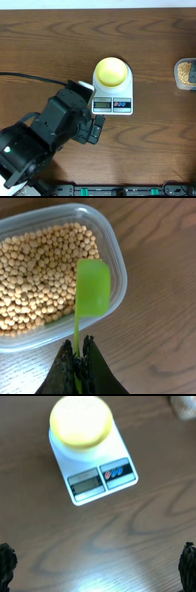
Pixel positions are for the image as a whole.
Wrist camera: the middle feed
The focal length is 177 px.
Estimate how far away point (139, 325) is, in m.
0.266
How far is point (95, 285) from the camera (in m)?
0.111
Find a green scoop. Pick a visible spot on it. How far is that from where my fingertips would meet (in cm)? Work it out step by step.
Where the fingertips would meet: at (72, 360), depth ~ 9.5 cm
Green scoop: at (92, 287), depth ~ 11.1 cm
Forward = object depth - fingertip depth = 11.1 - 9.5 = 1.6 cm
Right of the fingertips ~ 1.2 cm
Down from the fingertips ~ -4.0 cm
Distance = sqrt(forward**2 + right**2 + down**2) = sqrt(1.6**2 + 1.2**2 + (-4.0)**2) = 4.5 cm
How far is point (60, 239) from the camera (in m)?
0.186
